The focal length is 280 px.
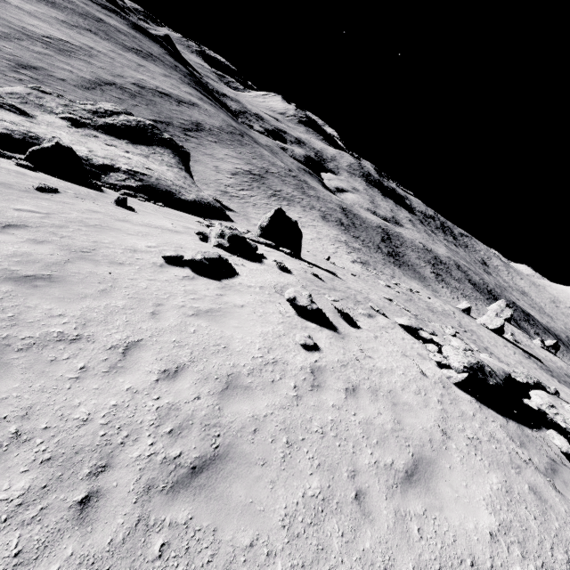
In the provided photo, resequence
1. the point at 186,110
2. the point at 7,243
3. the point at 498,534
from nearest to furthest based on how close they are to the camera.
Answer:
the point at 498,534
the point at 7,243
the point at 186,110

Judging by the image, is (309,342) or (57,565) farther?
(309,342)

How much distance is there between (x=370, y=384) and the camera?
7.40 meters

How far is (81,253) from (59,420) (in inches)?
217

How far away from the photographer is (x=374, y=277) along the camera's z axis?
3350 centimetres

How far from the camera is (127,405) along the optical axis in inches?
193

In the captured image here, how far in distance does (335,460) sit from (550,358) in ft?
246

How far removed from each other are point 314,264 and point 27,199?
15.0m

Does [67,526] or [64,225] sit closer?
[67,526]

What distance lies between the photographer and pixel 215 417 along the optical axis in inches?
206

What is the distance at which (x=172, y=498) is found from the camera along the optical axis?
13.3 ft

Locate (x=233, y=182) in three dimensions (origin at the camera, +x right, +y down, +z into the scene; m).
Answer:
(-9.46, -19.01, 52.66)

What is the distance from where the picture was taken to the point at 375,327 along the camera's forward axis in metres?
10.9

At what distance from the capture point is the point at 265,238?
62.2ft

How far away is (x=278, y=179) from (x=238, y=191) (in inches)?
901

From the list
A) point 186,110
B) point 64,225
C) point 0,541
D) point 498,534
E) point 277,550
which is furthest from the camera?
point 186,110

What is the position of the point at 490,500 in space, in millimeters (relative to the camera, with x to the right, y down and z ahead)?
(4094, 4307, 5684)

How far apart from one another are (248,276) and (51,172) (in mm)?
14617

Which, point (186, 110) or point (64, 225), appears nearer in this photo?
point (64, 225)

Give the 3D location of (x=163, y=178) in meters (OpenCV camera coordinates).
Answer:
(-11.12, -9.73, 26.06)

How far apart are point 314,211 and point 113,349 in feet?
198

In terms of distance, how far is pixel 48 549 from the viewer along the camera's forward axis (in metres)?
3.25

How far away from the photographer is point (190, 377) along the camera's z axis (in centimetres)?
581
